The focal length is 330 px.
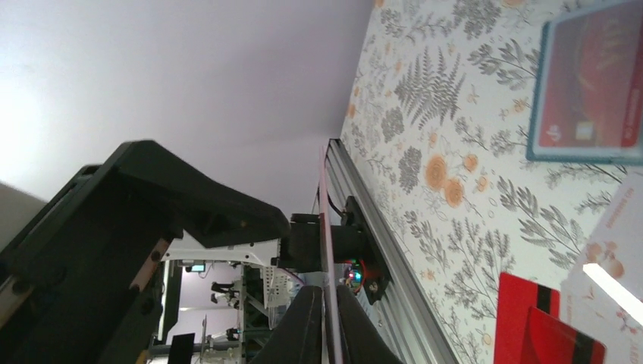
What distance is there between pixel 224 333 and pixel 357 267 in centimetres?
347.9

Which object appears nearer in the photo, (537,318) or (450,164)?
(537,318)

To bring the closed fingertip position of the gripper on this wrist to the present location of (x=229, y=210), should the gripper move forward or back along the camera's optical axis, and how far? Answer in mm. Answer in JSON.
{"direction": "forward", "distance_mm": 37}

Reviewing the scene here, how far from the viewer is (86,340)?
13.7 centimetres

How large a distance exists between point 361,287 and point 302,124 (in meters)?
0.392

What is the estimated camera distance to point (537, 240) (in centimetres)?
24.7

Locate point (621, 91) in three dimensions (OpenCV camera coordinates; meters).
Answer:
(0.174, -0.054, 0.188)

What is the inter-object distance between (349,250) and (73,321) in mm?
415

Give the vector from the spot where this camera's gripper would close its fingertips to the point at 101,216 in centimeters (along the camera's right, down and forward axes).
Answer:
(-9.6, -2.1, 4.2)

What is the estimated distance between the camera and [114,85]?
619 mm

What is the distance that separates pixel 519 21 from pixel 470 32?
0.211 feet

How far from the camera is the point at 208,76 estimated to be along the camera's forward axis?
646 millimetres

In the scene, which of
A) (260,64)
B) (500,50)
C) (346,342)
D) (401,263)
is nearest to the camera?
(346,342)

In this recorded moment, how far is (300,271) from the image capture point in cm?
47.5

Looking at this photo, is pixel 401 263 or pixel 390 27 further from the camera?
pixel 390 27

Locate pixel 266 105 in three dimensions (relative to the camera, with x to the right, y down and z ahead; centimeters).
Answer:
(-12.2, -17.3, 70.5)

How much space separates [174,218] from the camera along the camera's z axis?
16.5 centimetres

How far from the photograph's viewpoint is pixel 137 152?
143 millimetres

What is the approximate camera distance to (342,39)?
0.656 metres

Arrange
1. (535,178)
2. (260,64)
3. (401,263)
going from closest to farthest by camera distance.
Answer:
1. (535,178)
2. (401,263)
3. (260,64)

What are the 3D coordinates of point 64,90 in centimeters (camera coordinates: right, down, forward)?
(-48.8, -17.8, 60.7)

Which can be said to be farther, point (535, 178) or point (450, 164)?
point (450, 164)

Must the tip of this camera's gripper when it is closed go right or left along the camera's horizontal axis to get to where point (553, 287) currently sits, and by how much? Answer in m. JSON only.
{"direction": "right", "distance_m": 0.164}

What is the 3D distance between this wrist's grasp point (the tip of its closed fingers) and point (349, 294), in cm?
1.5

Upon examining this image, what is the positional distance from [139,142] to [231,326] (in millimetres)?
3956

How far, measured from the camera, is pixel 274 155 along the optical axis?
780 mm

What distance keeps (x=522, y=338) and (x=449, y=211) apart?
13.6 centimetres
